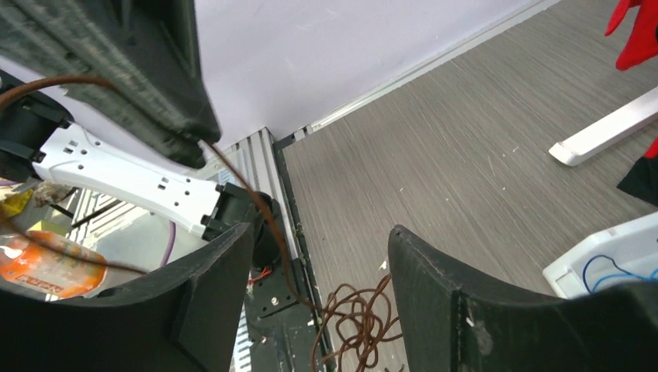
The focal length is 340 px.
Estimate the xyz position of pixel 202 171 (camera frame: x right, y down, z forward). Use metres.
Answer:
(-0.269, -0.041, 0.740)

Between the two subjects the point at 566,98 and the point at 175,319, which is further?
the point at 566,98

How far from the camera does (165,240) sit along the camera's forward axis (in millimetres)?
665

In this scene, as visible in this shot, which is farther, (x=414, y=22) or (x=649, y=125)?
(x=414, y=22)

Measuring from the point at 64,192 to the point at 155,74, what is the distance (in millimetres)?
1599

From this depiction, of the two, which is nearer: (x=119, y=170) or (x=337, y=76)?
(x=119, y=170)

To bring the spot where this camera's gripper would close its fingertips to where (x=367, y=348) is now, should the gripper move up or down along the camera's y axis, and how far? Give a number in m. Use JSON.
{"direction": "down", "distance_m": 0.172}

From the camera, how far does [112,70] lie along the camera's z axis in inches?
3.37

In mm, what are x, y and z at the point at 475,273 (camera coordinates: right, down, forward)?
(40, 22, 89)

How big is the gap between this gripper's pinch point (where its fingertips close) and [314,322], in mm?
340

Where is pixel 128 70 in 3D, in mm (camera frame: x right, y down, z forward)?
(-50, -31, 85)

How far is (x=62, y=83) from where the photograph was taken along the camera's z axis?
8.9 cm

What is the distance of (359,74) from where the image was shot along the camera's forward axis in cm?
70.8

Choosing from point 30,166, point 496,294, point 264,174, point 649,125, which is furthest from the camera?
point 264,174

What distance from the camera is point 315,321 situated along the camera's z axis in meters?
0.450

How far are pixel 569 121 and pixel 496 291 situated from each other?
1.640ft

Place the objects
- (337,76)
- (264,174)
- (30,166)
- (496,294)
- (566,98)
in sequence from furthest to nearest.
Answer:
(337,76), (264,174), (566,98), (30,166), (496,294)

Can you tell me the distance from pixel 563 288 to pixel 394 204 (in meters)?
0.231

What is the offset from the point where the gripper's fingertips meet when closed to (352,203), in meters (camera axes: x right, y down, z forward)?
(0.047, 0.003, 0.382)

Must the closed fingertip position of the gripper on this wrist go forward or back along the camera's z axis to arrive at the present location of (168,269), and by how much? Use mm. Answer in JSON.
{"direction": "back", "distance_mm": 57}

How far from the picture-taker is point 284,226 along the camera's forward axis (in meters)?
0.561

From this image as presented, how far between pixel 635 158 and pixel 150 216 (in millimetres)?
827

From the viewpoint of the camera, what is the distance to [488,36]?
24.31 inches

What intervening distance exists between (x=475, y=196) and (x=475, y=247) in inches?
2.96

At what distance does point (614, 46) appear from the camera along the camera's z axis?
492mm

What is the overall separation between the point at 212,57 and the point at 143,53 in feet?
1.867

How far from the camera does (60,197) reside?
1.339 metres
